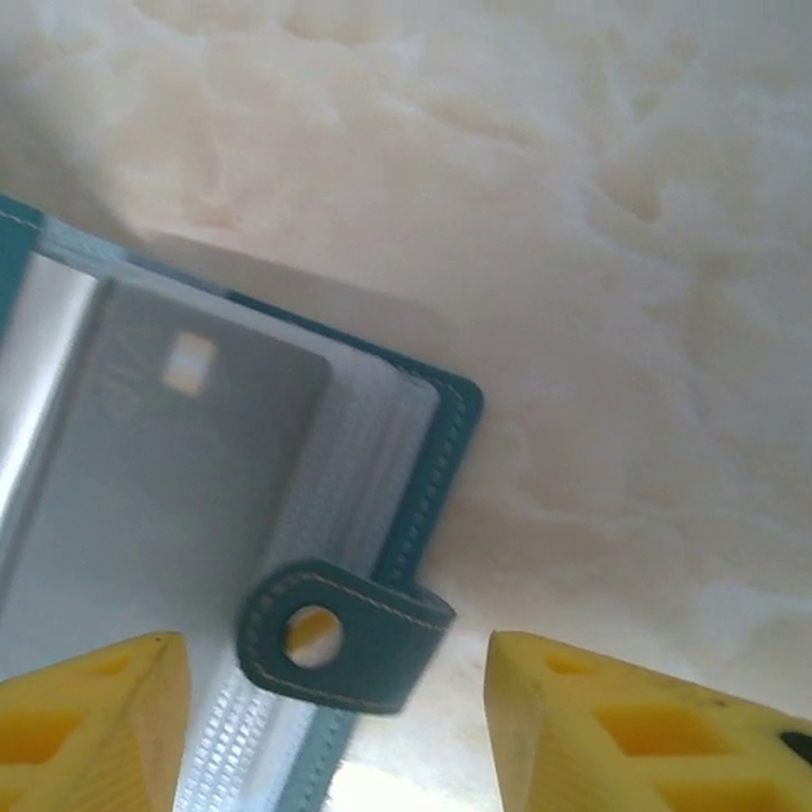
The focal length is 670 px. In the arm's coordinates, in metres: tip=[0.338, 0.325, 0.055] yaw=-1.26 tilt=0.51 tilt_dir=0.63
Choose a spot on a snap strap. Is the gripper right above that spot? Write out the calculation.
Snap strap: pixel (342, 635)
Spot straight below the gripper: (360, 617)
Gap right in the picture ≈ -0.004 m
Gap up in the picture ≈ -0.003 m
Picture right, in the arm's axes = (cos(yaw), sin(yaw)) = (cos(-1.26), sin(-1.26)) = (0.306, -0.952)
Picture up, in the arm's axes = (-sin(yaw), cos(yaw)) = (0.952, 0.306)
Move = gap right × picture right + gap up × picture up = -0.004 × (0.306, -0.952) + (-0.003) × (0.952, 0.306) = (-0.004, 0.003) m
Goal = tip + move = (0.338, 0.325) + (-0.004, 0.003) = (0.334, 0.328) m
Length of the move = √((-0.004)² + 0.003²) = 0.005 m
Lined up (within 0.02 m)? 0.005 < 0.02, so yes
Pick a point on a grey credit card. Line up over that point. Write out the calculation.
Grey credit card: pixel (183, 491)
Spot straight below the gripper: (360, 617)
Gap right in the picture ≈ -0.037 m
Gap up in the picture ≈ 0.021 m
Picture right, in the arm's axes = (cos(yaw), sin(yaw)) = (cos(-1.26), sin(-1.26)) = (0.306, -0.952)
Picture up, in the arm's axes = (-sin(yaw), cos(yaw)) = (0.952, 0.306)
Move = gap right × picture right + gap up × picture up = -0.037 × (0.306, -0.952) + 0.021 × (0.952, 0.306) = (0.009, 0.042) m
Goal = tip + move = (0.338, 0.325) + (0.009, 0.042) = (0.347, 0.367) m
Length of the move = √(0.009² + 0.042²) = 0.043 m
Lined up before the move (within 0.02 m)? 0.043 ≥ 0.02, so no
